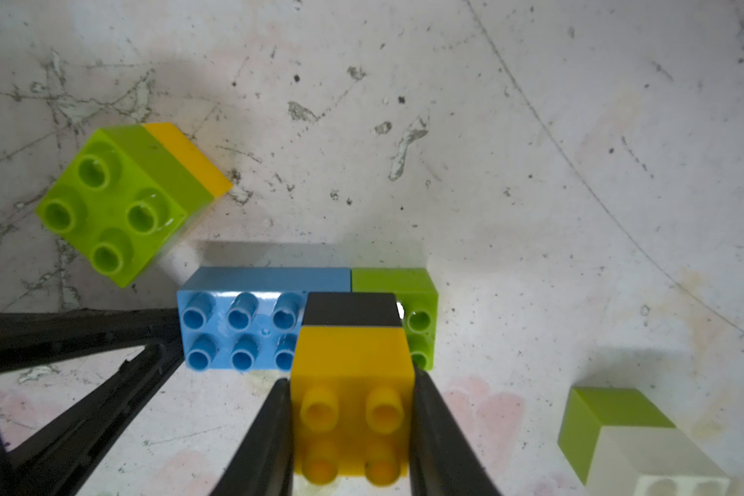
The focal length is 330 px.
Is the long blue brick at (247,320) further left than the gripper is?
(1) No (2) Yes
(2)
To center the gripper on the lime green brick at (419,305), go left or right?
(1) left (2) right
(2)
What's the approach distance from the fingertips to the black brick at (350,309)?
1.8 cm.
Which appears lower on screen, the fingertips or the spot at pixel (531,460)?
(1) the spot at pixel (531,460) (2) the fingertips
(1)
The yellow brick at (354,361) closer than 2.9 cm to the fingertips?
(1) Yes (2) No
(1)
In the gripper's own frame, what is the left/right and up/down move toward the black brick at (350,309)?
Right: 0.1 cm; up: 1.4 cm.
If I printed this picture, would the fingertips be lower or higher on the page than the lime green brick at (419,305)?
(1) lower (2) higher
(1)
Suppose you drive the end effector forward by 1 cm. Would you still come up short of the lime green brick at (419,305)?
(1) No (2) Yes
(2)
